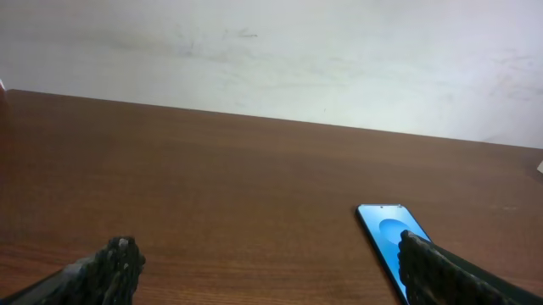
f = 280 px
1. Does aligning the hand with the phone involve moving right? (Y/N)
Y.
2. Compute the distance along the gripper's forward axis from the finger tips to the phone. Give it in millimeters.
Approximately 216 millimeters.
